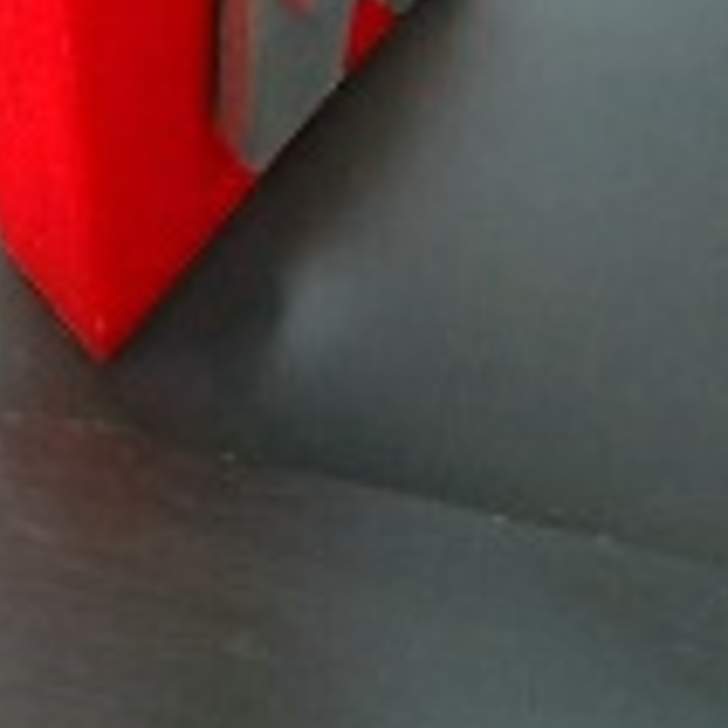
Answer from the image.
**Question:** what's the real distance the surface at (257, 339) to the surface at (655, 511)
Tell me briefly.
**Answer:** It's about 5.9 cm.

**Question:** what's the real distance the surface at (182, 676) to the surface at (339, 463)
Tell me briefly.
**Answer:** It's about 5.6 cm.

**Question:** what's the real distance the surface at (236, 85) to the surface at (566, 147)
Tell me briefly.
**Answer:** It's about 7.0 cm.

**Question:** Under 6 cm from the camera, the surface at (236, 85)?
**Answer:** no

